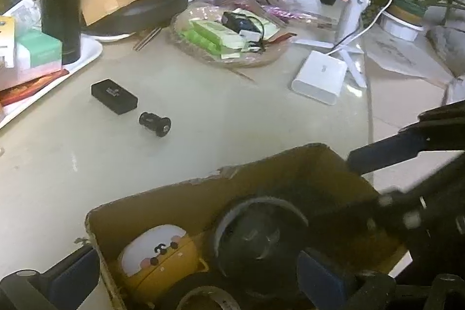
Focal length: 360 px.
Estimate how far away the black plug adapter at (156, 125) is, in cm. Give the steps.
Actual span ≈ 4.2 cm
Opposite edges: (138, 120), (170, 129)
Span in pixels = √((170 - 138)² + (129 - 120)²) = 33 px
Distance from the camera = focal length · actual span / span in pixels = 360 · 4.2 / 33 = 45.8 cm
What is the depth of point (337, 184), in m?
0.331
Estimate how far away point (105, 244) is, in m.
0.266
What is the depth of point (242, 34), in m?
0.627
